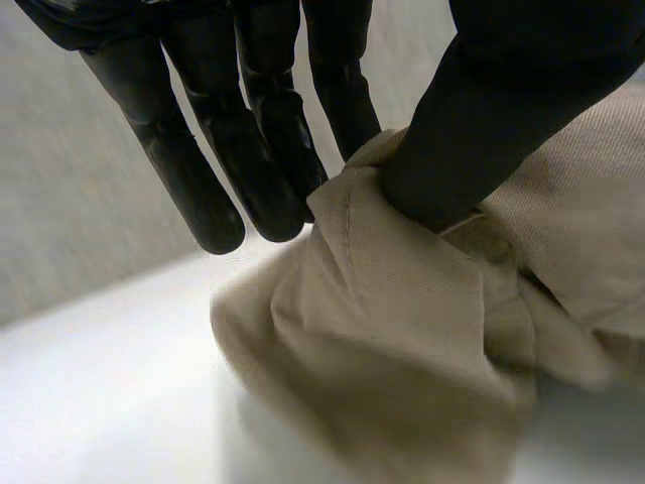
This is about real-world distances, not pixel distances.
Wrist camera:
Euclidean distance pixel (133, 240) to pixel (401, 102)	49.0cm.
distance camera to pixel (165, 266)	63.2cm.
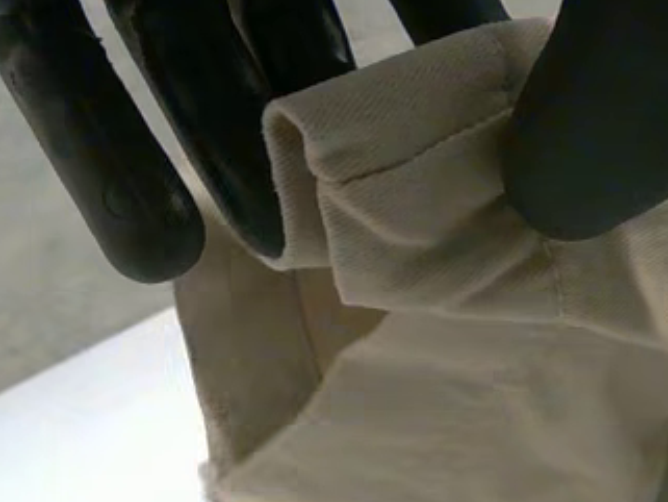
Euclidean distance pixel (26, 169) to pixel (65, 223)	5.8cm.
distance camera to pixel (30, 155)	72.5cm.
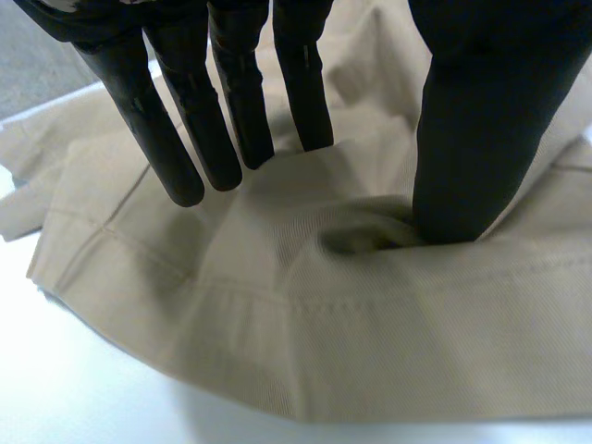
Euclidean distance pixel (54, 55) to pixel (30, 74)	5.0cm.
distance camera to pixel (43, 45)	60.3cm.
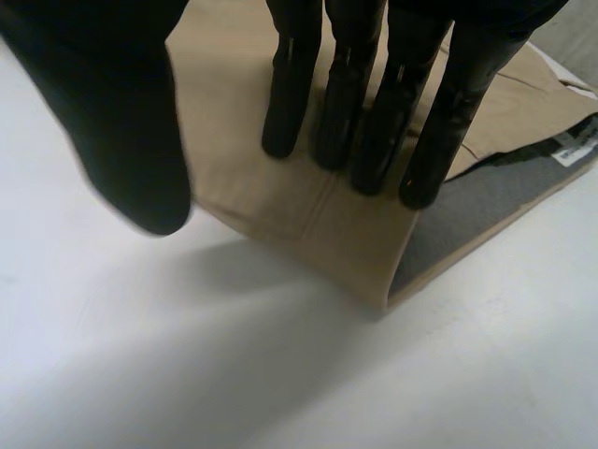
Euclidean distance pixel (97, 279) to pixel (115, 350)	3.6cm.
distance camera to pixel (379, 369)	17.7cm.
